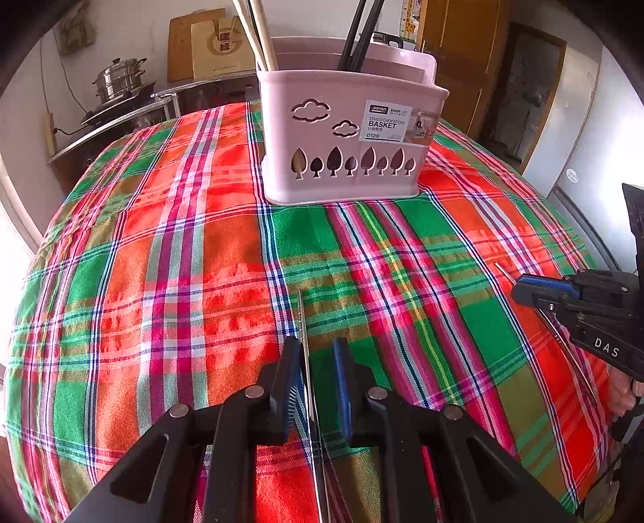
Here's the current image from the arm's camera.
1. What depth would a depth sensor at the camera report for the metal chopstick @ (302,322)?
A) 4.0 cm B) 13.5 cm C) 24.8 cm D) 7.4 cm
B
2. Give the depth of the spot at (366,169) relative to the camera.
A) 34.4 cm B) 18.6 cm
B
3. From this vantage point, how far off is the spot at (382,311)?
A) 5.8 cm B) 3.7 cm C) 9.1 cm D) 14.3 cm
D
